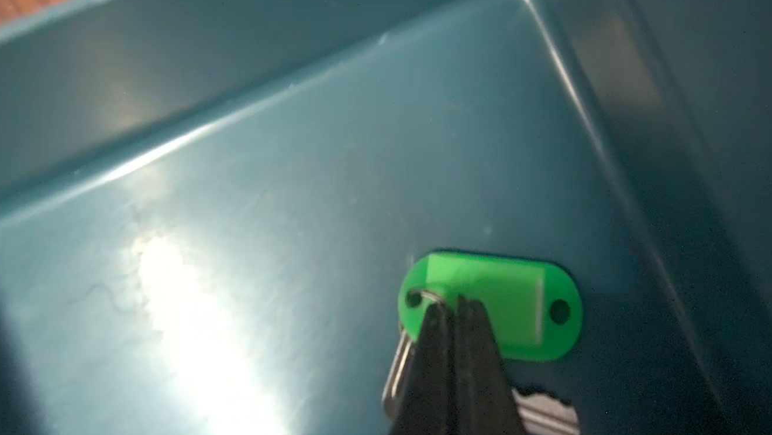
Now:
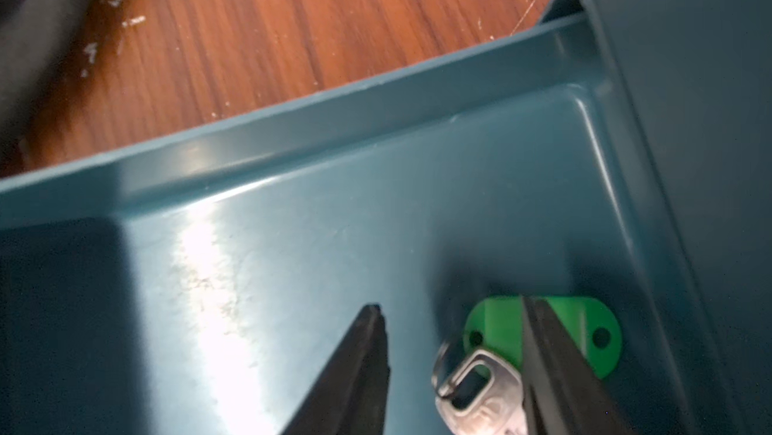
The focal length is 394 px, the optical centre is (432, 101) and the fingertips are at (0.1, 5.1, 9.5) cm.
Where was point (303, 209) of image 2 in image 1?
[211, 178]
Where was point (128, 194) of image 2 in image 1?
out of view
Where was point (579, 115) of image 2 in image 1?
[528, 16]
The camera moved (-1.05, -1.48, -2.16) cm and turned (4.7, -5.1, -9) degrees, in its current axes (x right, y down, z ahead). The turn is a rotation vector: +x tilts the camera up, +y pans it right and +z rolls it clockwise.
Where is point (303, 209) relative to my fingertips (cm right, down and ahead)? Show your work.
Match in image 1: (211, 178)
Lens distortion: small
With the camera's turn undone = (211, 178) rotated by (-4.7, 5.1, 9) degrees = (241, 176)
Parallax in x = 241 - 303 = -62 px
Pixels from centre = 241 - 432 = -191 px
Depth = (focal length × move right - pixels from centre × move ahead) / parallax = (394 × (-1.05) - (-191) × (-2.16)) / (-62) = (-413.7 - 412.56) / (-62) = -826.26 / (-62) = 13.3 cm
Right of the camera ≈ -4.4 cm
Down from the camera ≈ 3.4 cm
Offset = (right, down, depth) - fingertips = (-4.4, 3.4, 13.3) - (0.1, 5.1, 9.5) = (-4.5, -1.7, 3.8) cm
If I closed now, would that point be between the fingertips? no
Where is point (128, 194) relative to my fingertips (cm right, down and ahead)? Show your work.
Match in image 1: out of view, so can't triangulate
Depth ≈ 11.4 cm
Right of the camera ≈ -8.8 cm
Down from the camera ≈ 2.5 cm
Offset = (right, down, depth) - fingertips = (-8.8, 2.5, 11.4) - (0.1, 5.1, 9.5) = (-8.9, -2.6, 1.9) cm
If I closed now, would that point be between the fingertips? no
